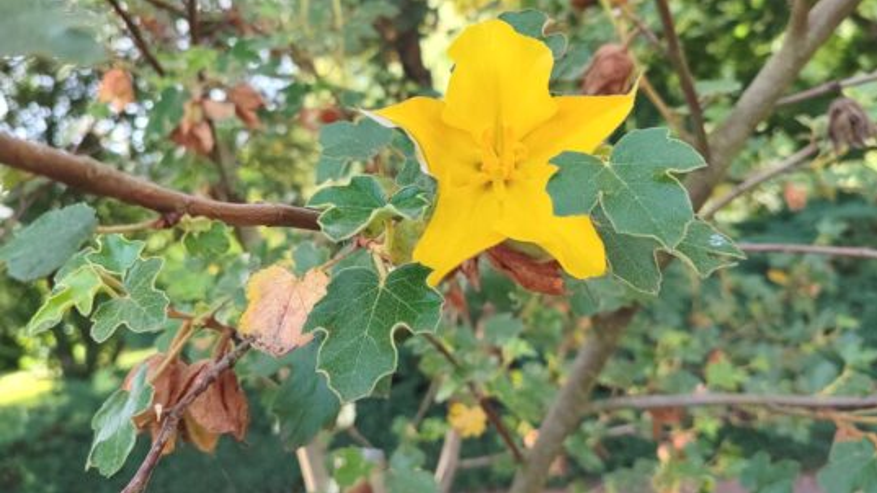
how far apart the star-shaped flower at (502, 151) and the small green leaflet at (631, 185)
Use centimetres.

about 3.3 centimetres

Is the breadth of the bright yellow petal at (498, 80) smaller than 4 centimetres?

yep

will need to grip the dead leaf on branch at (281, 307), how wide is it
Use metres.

about 0.022 metres

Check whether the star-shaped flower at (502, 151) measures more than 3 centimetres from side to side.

yep

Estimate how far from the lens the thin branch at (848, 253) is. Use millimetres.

about 585 millimetres

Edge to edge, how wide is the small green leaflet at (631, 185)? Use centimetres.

about 3.0 centimetres

